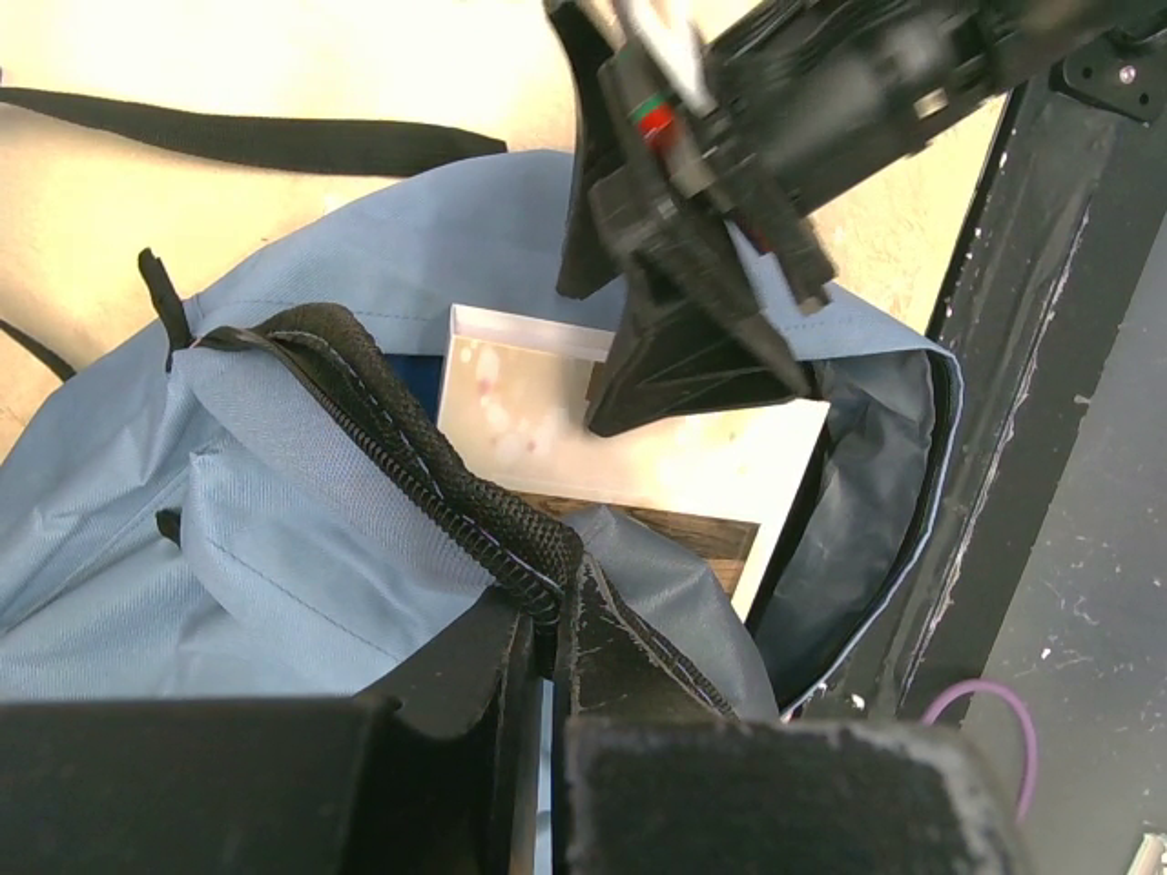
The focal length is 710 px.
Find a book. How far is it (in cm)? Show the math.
Location: (712, 482)
Edges: (444, 383), (789, 513)
Apparent size = √((789 - 444)² + (513 - 383)²) = 369 px
Actual size ≈ 15.6 cm
Distance = focal length × actual size / apparent size = 710 × 15.6 / 369 = 30.0 cm
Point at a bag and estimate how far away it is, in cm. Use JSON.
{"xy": [241, 511], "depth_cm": 24.8}
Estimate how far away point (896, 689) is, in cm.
44.7
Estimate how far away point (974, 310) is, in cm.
41.5
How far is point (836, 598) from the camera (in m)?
0.357
